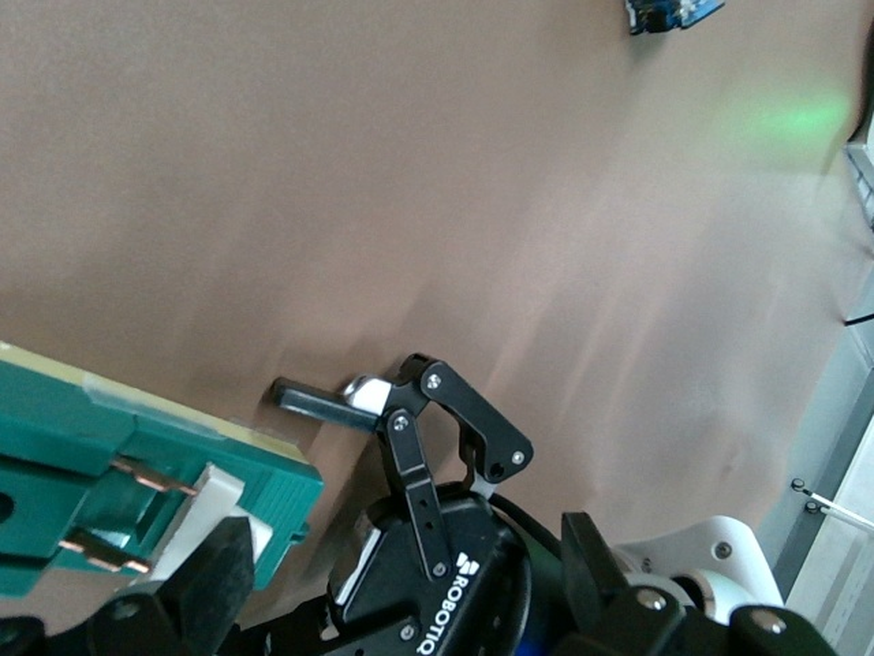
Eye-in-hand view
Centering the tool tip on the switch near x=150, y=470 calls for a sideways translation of 7cm to the left.
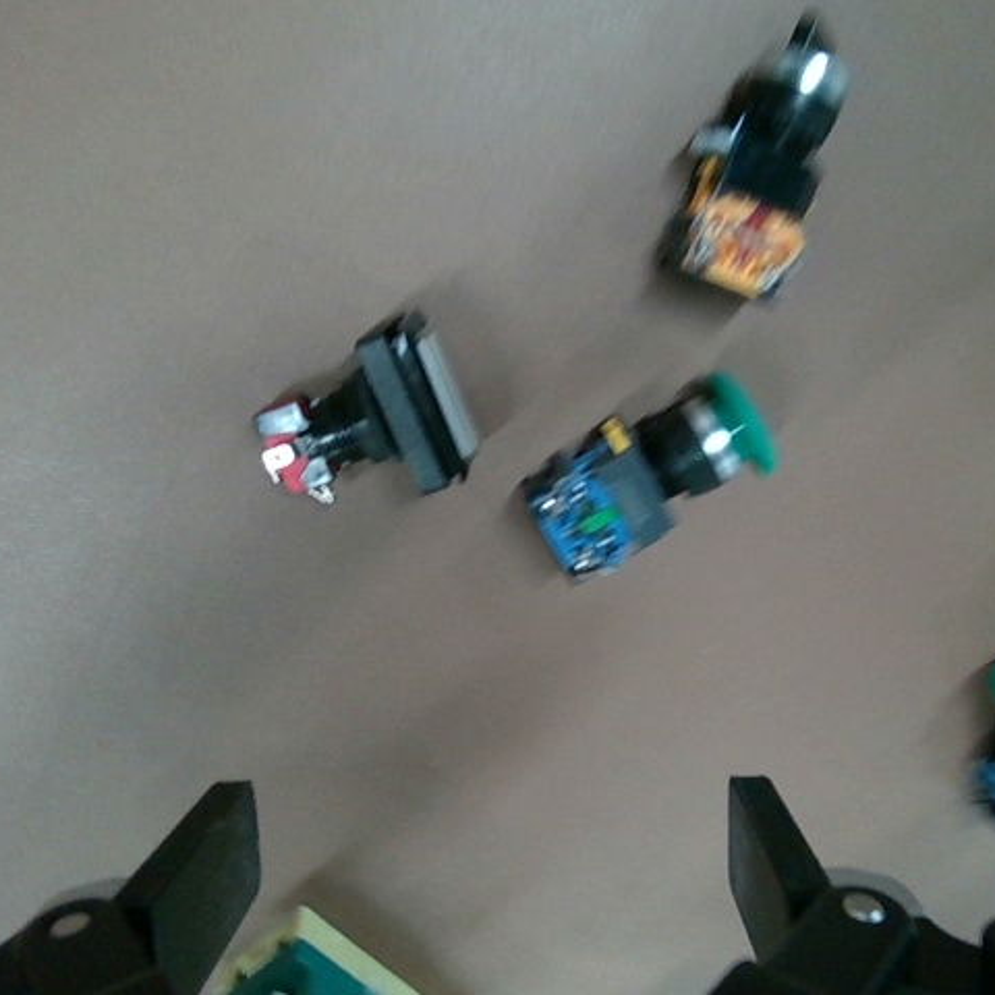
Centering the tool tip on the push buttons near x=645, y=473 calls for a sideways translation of 4cm to the right.
